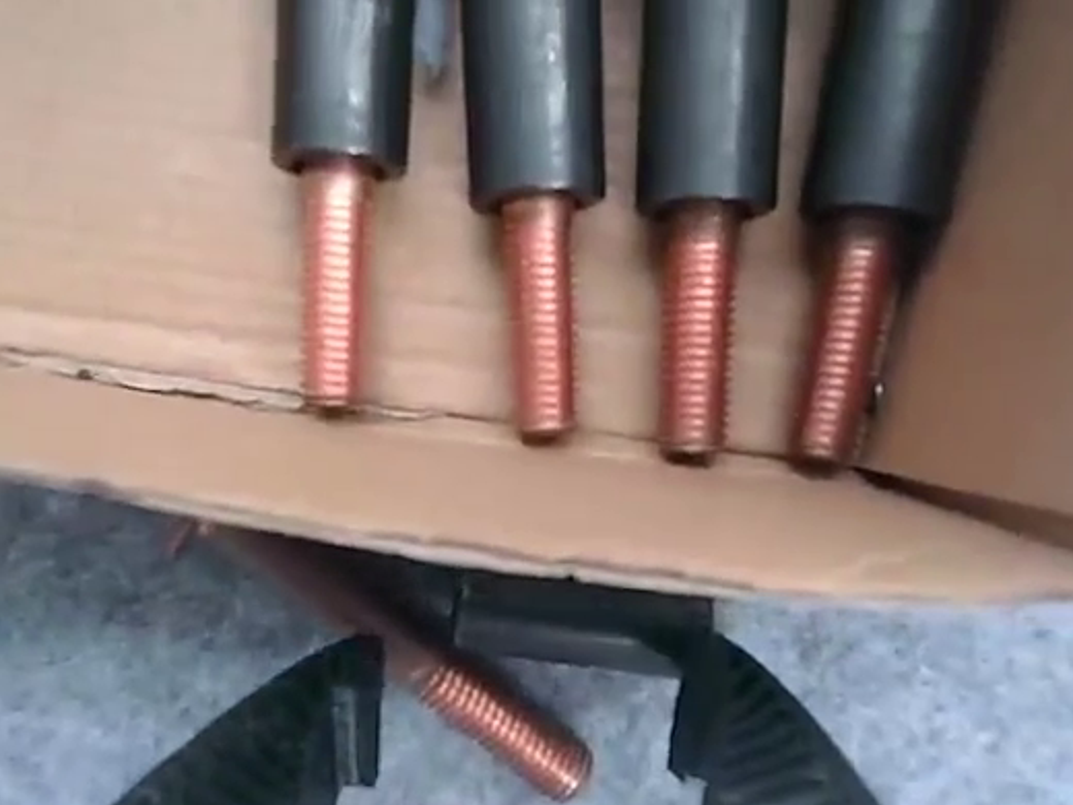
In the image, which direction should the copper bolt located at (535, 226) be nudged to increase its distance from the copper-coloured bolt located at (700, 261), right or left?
left
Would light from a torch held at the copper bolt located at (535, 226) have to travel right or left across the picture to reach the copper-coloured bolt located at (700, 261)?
right
